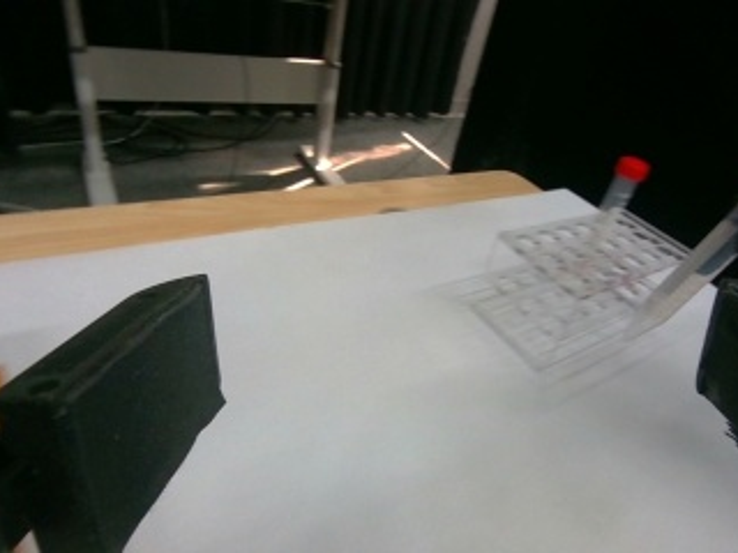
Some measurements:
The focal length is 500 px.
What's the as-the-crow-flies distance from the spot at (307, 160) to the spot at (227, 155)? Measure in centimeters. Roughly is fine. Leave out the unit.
29

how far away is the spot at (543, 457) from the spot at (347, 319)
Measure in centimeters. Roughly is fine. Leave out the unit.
16

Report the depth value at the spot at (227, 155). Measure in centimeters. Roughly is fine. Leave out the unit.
191

